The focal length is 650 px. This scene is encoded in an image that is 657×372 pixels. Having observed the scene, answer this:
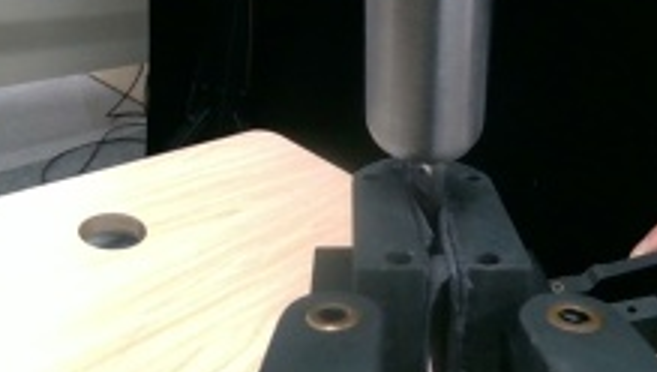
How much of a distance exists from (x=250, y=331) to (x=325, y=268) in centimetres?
36.5

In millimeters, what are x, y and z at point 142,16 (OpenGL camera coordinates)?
(-505, 464, -1787)

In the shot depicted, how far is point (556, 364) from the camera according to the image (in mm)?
64

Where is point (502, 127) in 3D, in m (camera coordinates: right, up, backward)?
(0.347, 0.117, -1.282)

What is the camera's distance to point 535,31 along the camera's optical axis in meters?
1.182

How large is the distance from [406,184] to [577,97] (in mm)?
1178

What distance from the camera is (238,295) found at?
1.532 feet

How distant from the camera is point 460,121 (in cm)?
8.9

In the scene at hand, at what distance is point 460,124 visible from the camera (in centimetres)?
8.9

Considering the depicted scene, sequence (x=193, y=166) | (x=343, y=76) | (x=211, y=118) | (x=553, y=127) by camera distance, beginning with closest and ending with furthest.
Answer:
(x=193, y=166) < (x=553, y=127) < (x=343, y=76) < (x=211, y=118)

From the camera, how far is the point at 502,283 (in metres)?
0.078

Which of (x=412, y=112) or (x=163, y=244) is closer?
(x=412, y=112)

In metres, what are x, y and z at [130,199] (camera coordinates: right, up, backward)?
(-0.162, -0.011, -0.544)

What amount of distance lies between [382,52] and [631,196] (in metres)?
1.218

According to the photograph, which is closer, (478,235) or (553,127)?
(478,235)

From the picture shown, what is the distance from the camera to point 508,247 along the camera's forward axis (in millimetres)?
82

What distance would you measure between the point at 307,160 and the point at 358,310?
597 millimetres

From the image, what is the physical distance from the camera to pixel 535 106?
1227mm

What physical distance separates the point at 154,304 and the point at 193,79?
1.147 metres

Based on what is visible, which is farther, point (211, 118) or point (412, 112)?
point (211, 118)

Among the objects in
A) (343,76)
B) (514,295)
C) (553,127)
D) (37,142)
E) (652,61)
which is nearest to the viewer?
(514,295)

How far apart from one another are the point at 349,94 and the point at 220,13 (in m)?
0.342

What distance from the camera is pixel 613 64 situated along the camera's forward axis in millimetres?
1119
